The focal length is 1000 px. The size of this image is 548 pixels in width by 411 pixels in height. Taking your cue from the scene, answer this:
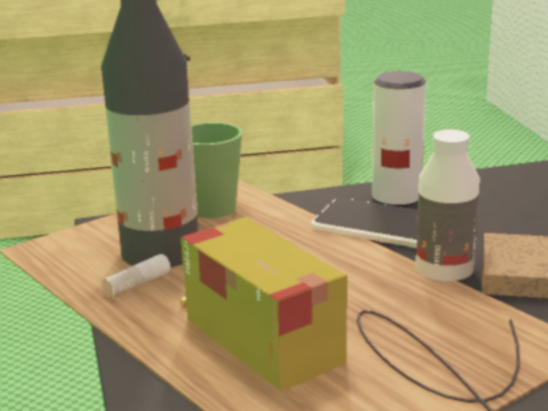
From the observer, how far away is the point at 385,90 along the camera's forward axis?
3.296 ft

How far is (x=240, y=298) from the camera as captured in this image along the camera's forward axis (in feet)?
2.474

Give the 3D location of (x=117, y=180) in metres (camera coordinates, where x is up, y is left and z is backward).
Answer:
(0.022, 0.142, -0.912)

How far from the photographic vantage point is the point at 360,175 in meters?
2.740

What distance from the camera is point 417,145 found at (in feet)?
3.373

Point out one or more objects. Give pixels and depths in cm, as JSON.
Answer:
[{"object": "phone", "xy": [369, 222], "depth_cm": 99.5}, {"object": "bottle", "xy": [147, 114], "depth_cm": 87.2}, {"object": "box", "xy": [266, 301], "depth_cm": 72.3}]

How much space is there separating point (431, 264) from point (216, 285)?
21.7 centimetres

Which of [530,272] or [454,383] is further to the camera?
[530,272]

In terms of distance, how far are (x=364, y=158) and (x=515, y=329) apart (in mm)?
2059

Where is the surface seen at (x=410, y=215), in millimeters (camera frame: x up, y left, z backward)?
(-10, -137, -1006)

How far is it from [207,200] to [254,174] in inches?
56.77

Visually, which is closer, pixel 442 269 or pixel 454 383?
pixel 454 383

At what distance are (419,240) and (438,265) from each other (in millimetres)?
28

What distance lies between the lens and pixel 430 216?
876mm

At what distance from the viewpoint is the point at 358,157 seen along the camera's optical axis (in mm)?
2870

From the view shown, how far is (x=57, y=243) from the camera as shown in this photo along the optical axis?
3.248 feet

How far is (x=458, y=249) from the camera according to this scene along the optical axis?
2.895 feet
